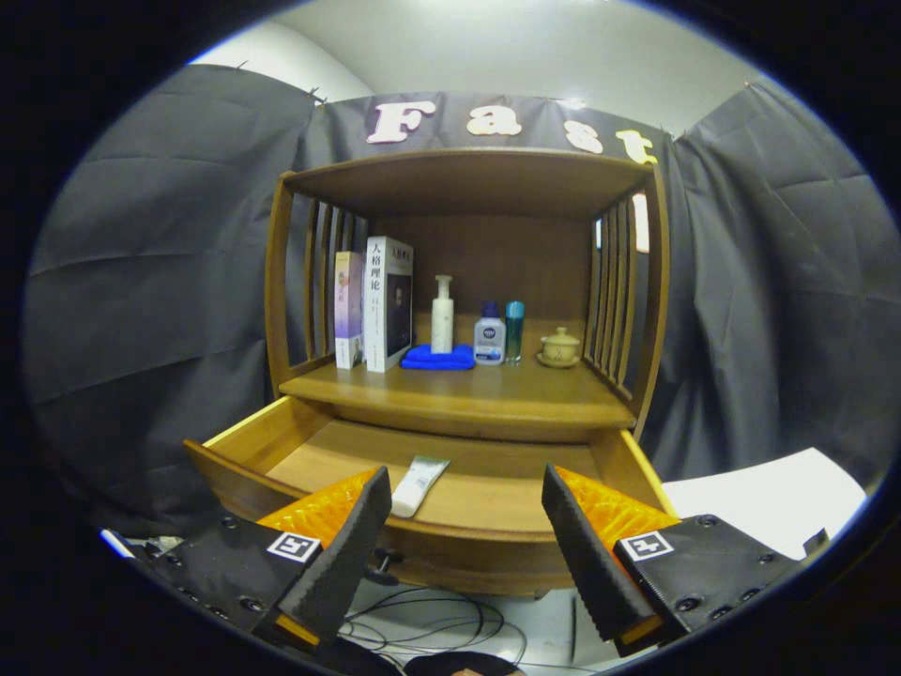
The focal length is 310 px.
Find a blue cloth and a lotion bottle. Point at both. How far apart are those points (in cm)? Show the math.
Blue cloth: pixel (421, 360), depth ≈ 55.6 cm
Lotion bottle: pixel (442, 303), depth ≈ 60.1 cm
Difference in the image plane ≈ 13.1 cm
Depth difference = 60.1 - 55.6 = 4.5 cm
Distance = √(difference in the image plane² + depth difference²) = √(13.1² + 4.5²) = 13.9 cm
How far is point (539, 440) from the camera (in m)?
0.488
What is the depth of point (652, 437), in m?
1.062
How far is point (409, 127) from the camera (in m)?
1.030
